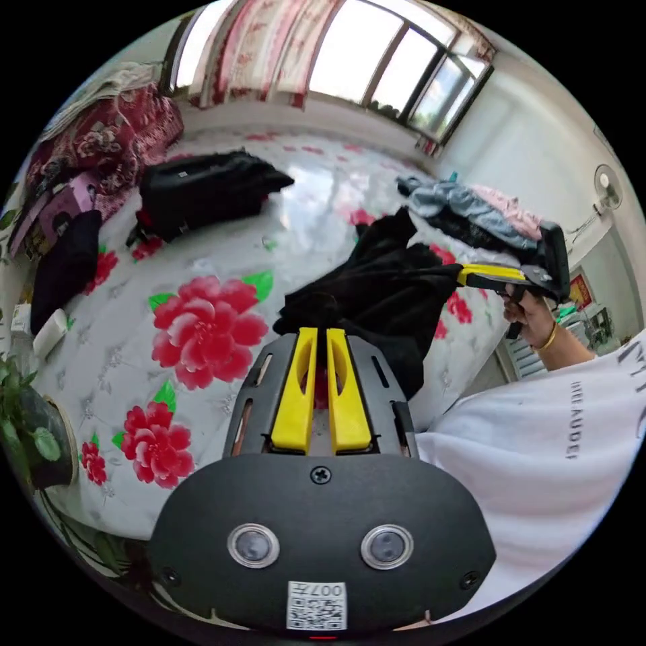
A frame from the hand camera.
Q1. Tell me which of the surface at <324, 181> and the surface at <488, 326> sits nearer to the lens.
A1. surface at <488, 326>

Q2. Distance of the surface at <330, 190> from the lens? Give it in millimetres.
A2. 590

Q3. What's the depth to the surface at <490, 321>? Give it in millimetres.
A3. 530

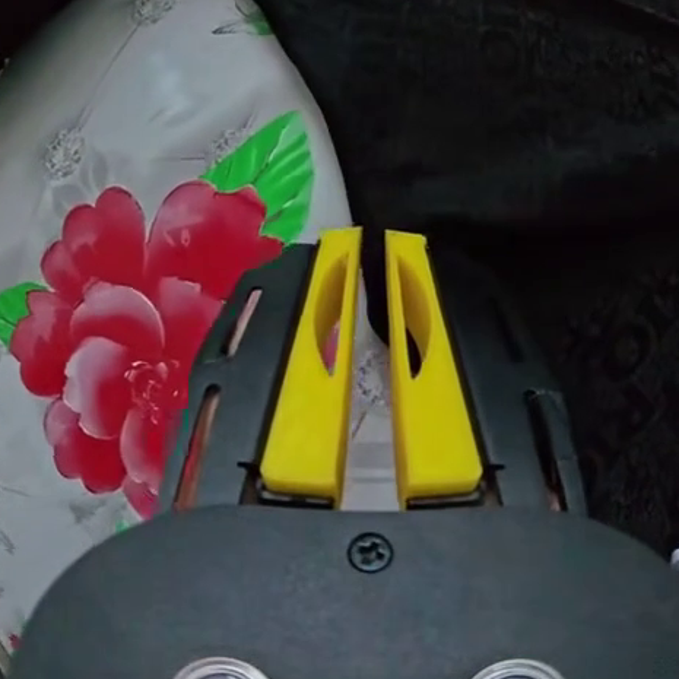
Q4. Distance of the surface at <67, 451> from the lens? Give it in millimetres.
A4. 229

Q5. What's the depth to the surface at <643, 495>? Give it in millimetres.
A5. 204

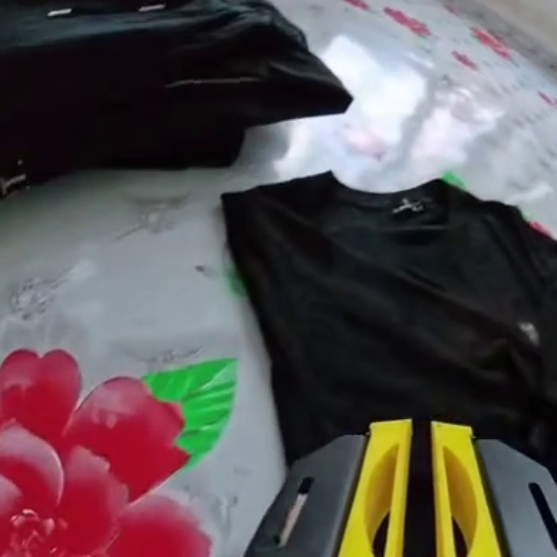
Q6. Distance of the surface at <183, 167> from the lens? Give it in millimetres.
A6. 391

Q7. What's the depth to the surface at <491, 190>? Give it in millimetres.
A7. 580

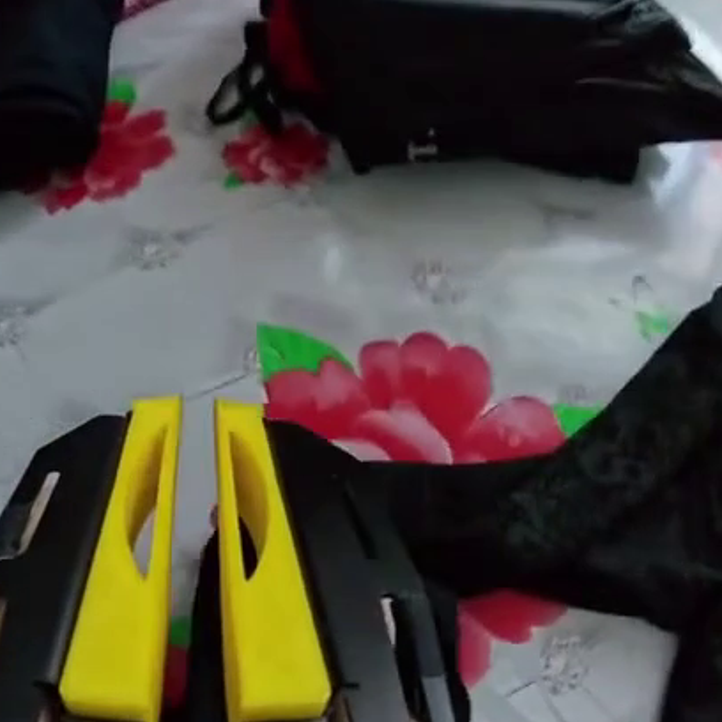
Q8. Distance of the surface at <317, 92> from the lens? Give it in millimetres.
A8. 334

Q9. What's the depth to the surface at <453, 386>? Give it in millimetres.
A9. 298

